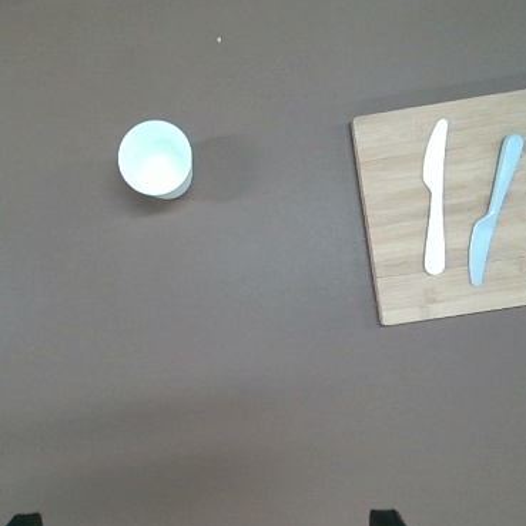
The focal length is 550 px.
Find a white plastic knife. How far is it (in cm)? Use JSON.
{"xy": [434, 160], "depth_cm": 61.6}
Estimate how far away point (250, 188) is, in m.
0.64
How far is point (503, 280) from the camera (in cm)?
62.1
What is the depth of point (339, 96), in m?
0.63
